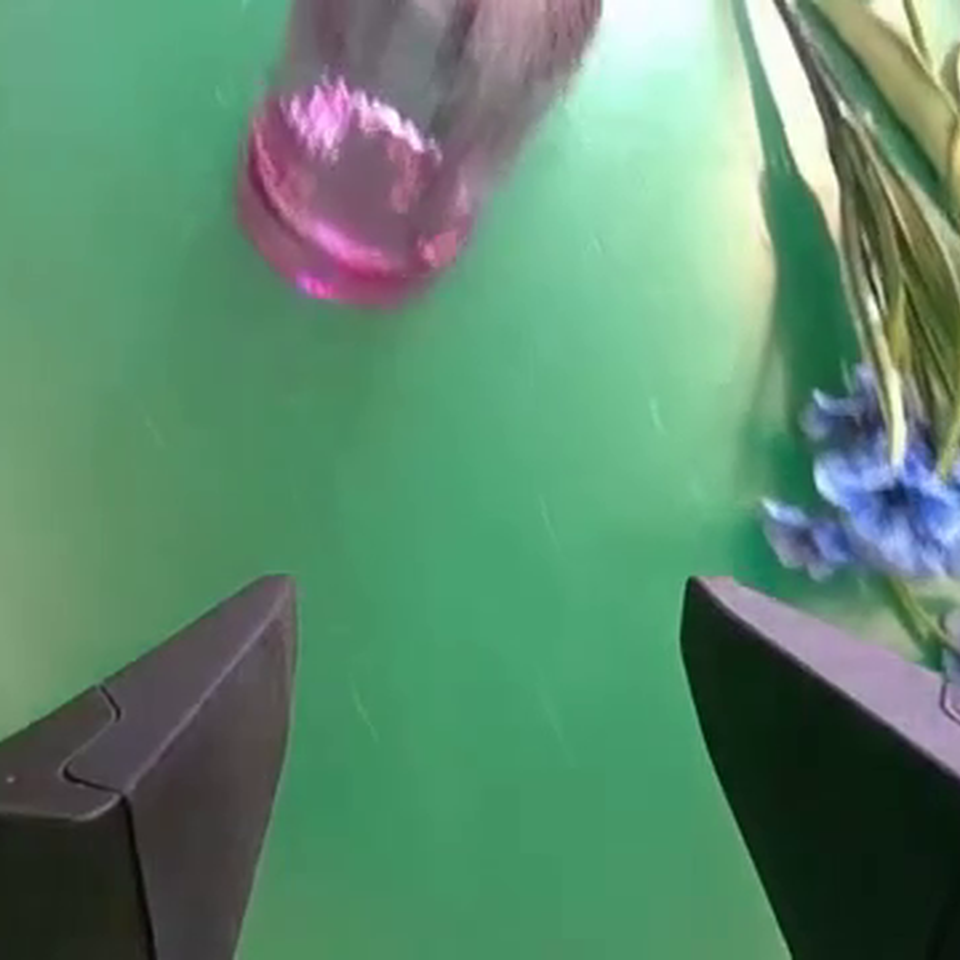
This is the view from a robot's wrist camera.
How far does the hand have to reach forward to get level with the loose blue sprig at (956, 508)?

12.5 centimeters along the approach axis.

I need to line up with the loose blue sprig at (956, 508). How far sideways?

About 13.6 centimeters to the right.

